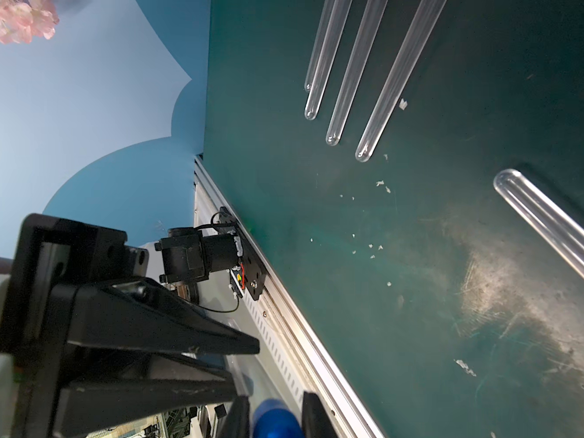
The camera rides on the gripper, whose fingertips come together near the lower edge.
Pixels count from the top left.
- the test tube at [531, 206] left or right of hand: right
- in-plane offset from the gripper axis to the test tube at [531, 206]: right: 15 cm and up: 3 cm
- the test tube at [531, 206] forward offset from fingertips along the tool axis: 10 cm
